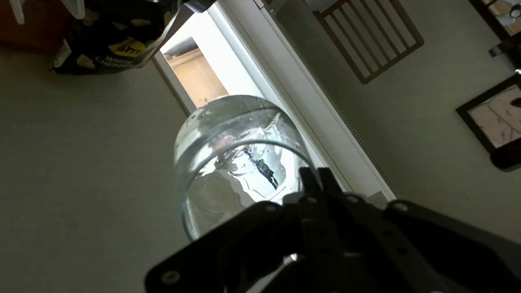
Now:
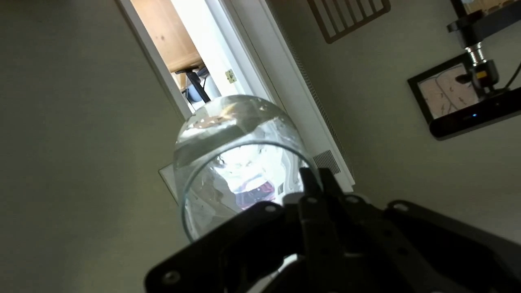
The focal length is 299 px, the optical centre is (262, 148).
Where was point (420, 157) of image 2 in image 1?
[487, 191]
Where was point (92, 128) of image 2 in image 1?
[142, 191]
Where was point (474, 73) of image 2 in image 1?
out of view
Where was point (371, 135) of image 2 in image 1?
[424, 171]
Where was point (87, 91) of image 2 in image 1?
[137, 156]
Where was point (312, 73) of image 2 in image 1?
[352, 115]
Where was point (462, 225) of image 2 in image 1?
on the gripper
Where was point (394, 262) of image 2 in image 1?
on the gripper
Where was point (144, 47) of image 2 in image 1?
[187, 110]
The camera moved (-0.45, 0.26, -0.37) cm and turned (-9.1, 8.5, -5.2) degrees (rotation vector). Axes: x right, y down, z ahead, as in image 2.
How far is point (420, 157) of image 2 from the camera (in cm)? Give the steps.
Match in image 1: (487, 191)
Lens distortion: small
With the camera's turn undone = (487, 191) rotated by (9.1, -8.5, 5.2) degrees = (419, 158)
Disparity in x = 419 - 420 = -1 px, too small to triangulate
Depth by eye ~ 174.3 cm
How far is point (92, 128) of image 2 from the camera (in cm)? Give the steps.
Match in image 1: (142, 191)
Lens distortion: small
With the camera's turn undone = (142, 191) rotated by (9.1, -8.5, 5.2) degrees = (86, 131)
Disparity in x = 86 - 92 = -6 px, too small to triangulate
Depth by eye ~ 35.2 cm
